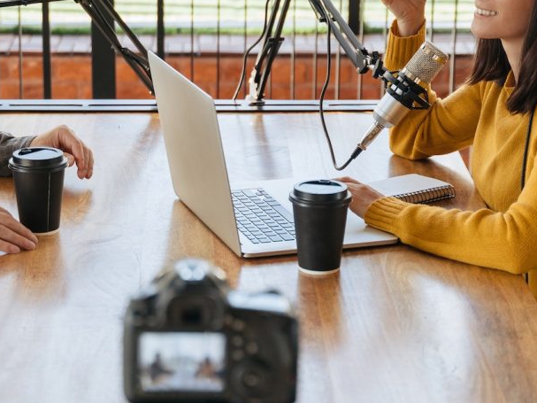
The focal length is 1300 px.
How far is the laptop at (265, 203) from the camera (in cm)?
184.5
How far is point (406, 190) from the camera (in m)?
2.057
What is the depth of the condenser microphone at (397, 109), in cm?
190.3
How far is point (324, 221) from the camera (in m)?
1.684
